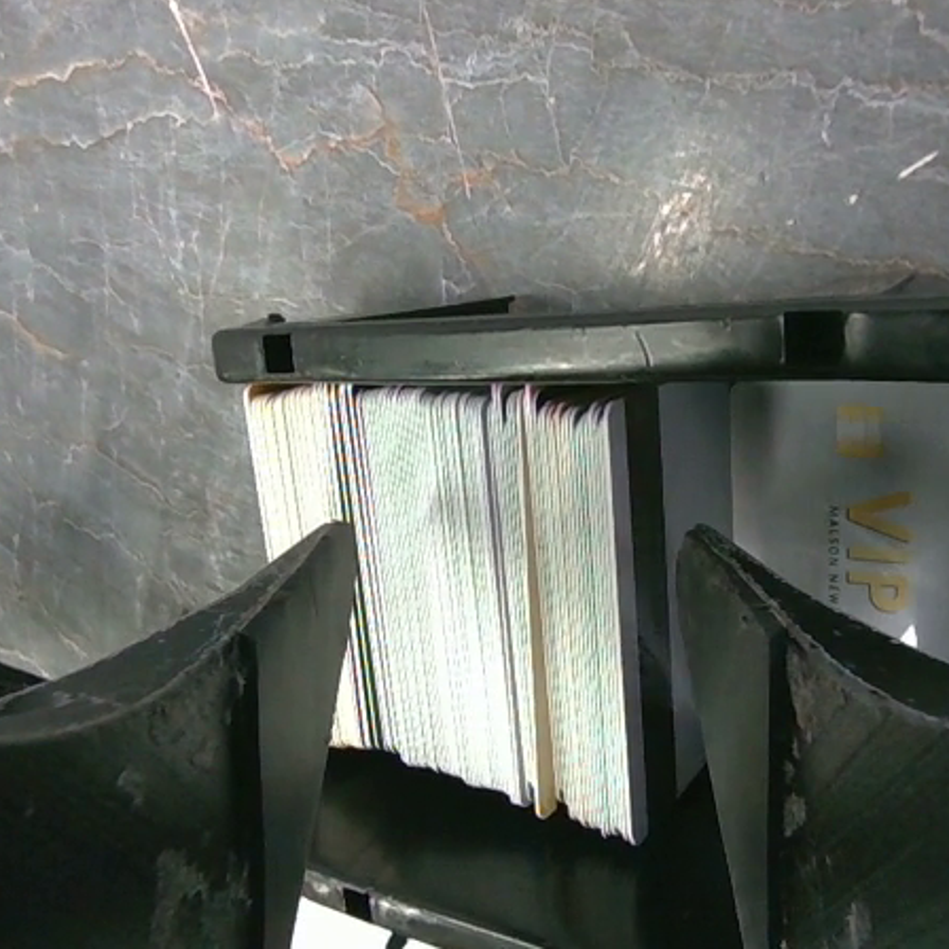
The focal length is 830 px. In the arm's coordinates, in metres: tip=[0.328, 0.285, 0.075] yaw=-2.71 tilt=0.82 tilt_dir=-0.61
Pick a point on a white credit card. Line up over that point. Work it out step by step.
White credit card: pixel (882, 492)
Going straight down, the gripper lands at: (530, 530)
Gap right in the picture ≈ 0.057 m
Gap up in the picture ≈ 0.002 m
Picture right, in the arm's axes = (cos(yaw), sin(yaw)) = (cos(-2.71), sin(-2.71)) = (-0.908, -0.418)
Picture up, in the arm's axes = (-sin(yaw), cos(yaw)) = (0.418, -0.908)
Move = gap right × picture right + gap up × picture up = 0.057 × (-0.908, -0.418) + 0.002 × (0.418, -0.908) = (-0.051, -0.026) m
Target = tip + move = (0.328, 0.285) + (-0.051, -0.026) = (0.277, 0.259) m
Distance to move = √((-0.051)² + (-0.026)²) = 0.057 m
Lined up to begin with (within 0.02 m)? 0.057 ≥ 0.02, so no
